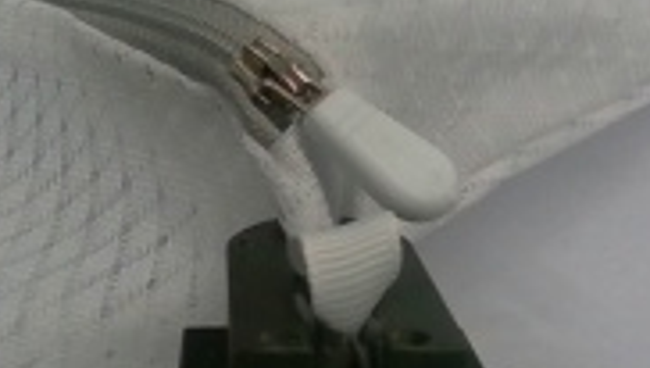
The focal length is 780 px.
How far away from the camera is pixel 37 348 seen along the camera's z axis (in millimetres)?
122

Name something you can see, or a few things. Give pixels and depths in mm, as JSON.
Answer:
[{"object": "slider", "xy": [276, 80], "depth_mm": 88}]

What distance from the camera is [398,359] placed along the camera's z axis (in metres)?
0.074

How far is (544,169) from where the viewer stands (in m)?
0.163

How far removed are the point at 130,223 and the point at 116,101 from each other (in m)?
0.028

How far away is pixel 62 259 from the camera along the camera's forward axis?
0.134 metres

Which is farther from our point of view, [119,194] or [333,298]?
[119,194]

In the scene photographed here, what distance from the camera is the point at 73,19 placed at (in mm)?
154

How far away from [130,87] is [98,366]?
0.185ft

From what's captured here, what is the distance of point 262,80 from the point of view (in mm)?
88

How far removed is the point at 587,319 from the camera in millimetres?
149

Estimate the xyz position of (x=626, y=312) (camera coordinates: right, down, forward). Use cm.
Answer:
(5.6, 2.4, 15.0)

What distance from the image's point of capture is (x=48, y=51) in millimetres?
158

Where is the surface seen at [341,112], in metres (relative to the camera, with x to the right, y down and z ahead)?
(0.002, -0.008, 0.087)

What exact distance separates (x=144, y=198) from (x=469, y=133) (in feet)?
0.200
